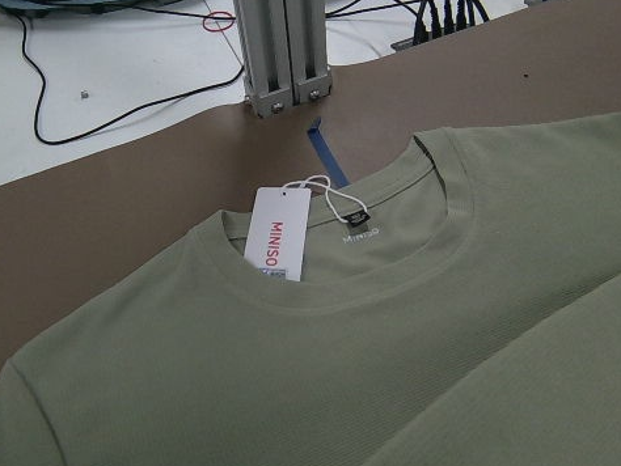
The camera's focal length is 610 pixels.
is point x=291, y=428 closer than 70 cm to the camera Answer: Yes.
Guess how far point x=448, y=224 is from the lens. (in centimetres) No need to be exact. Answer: Approx. 42 cm.
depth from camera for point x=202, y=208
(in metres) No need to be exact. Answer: Approx. 0.45 m.
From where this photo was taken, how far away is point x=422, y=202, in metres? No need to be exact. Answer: Approx. 0.44 m.
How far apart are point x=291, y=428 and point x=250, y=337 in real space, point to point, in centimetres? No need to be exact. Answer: Approx. 6 cm.
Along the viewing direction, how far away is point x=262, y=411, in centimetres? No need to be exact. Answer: Approx. 35 cm.
